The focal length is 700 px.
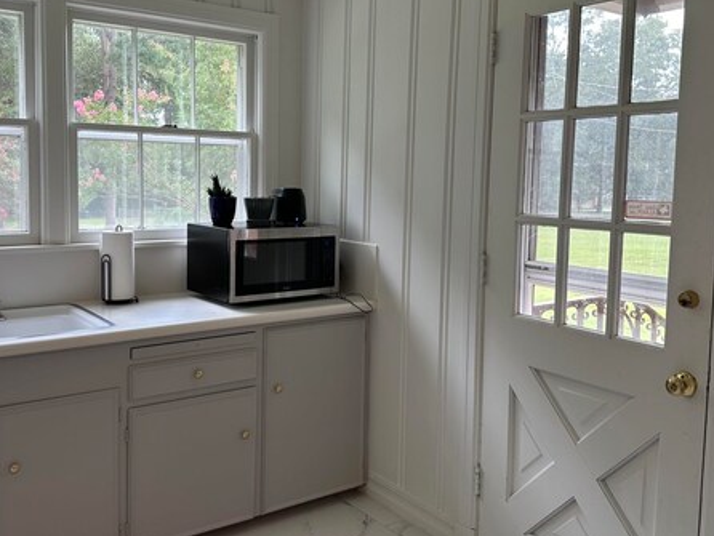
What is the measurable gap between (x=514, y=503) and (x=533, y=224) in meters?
0.96

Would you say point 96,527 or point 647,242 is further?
point 96,527

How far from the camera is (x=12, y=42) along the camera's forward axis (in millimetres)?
2611

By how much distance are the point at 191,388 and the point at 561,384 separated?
1275 millimetres

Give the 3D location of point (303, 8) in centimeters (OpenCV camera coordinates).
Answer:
(-26, -123, 328)

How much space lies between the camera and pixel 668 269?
6.45ft

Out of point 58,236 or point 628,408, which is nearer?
point 628,408

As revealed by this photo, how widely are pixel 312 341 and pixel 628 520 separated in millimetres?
1290

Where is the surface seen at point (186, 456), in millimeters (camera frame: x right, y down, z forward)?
(-622, 686, 2557)

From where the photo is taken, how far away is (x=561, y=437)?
2295 mm

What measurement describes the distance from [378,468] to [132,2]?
7.24 feet

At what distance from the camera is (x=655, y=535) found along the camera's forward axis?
206cm

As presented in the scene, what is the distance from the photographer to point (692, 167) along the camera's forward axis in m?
1.89

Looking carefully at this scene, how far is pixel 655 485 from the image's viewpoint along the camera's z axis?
205cm

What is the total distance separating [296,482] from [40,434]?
1064 millimetres

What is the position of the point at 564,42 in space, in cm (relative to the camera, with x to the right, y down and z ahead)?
(64, -70, 219)

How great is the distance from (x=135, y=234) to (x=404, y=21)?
56.0 inches

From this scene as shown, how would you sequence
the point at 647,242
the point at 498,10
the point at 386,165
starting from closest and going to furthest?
the point at 647,242
the point at 498,10
the point at 386,165

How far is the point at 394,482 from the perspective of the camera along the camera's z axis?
9.77 feet

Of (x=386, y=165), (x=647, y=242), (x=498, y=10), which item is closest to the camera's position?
(x=647, y=242)

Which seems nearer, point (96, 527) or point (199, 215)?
point (96, 527)

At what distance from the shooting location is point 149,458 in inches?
97.1

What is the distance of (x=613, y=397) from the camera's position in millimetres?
2146
